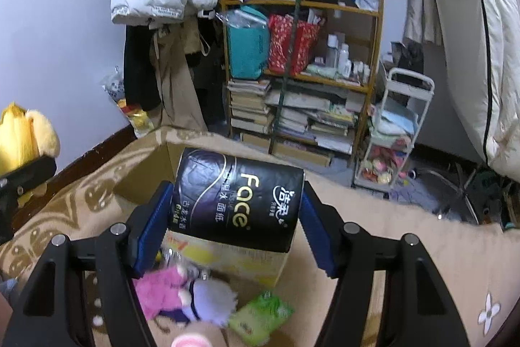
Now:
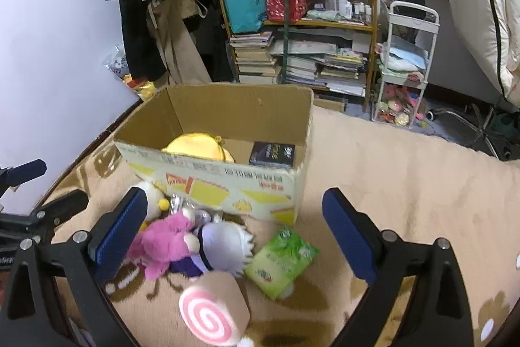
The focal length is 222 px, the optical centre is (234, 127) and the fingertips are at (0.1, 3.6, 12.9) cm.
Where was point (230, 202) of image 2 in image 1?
[219, 263]
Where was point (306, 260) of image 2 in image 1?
[282, 318]
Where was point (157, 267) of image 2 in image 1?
[150, 312]
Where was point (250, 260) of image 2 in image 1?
[234, 315]
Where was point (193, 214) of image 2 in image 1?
[185, 270]
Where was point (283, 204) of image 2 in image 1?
[267, 272]
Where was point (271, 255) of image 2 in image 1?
[253, 311]
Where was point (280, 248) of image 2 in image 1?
[261, 306]
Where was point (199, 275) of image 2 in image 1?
[187, 322]
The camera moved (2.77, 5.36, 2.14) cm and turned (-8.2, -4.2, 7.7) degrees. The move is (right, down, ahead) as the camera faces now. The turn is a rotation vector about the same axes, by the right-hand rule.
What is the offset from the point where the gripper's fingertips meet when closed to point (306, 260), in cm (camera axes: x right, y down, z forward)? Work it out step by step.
In image 1: (282, 318)
Lens distortion: too large to triangulate
Depth by eye ≈ 19.7 cm
Right of the camera ≈ 7.6 cm
Down from the camera ≈ 14.3 cm
Offset = (right, down, depth) - fingertips = (7.6, 14.3, 19.7) - (0.1, 3.6, 12.9) = (7.5, 10.7, 6.8) cm
Between the fingers? no
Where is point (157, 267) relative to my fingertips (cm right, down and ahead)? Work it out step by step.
In image 1: (150, 312)
Lens distortion: too large to triangulate
Depth by eye ≈ 20.9 cm
Right of the camera ≈ -9.0 cm
Down from the camera ≈ 16.3 cm
Offset = (right, down, depth) - fingertips = (-9.0, 16.3, 20.9) - (0.1, 3.6, 12.9) = (-9.1, 12.7, 8.0) cm
Between the fingers? no
